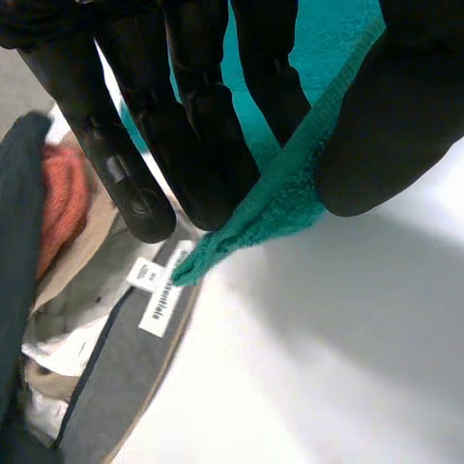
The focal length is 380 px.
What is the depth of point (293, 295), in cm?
21.3
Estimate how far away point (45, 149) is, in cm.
33.6
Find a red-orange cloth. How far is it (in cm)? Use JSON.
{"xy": [65, 179], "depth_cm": 32.0}
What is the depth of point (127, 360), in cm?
24.4
